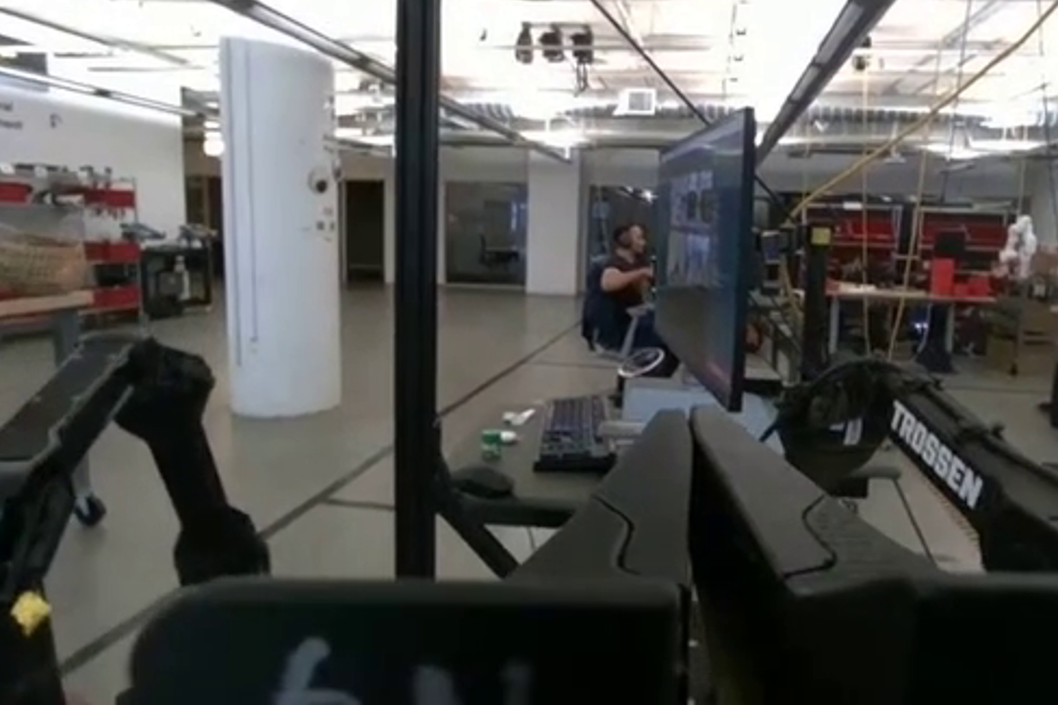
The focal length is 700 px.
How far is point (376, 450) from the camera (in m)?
3.864
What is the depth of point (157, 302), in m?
5.606
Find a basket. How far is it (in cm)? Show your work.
Pixel: (31, 263)
Endpoints: (17, 294), (30, 235)
Size in the image = √((30 - 17)² + (294 - 235)²) = 60 px
Real size ≈ 22.9 cm
Depth = focal length · real size / size in the image = 700 · 22.9 / 60 = 267.2 cm
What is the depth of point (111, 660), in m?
2.165
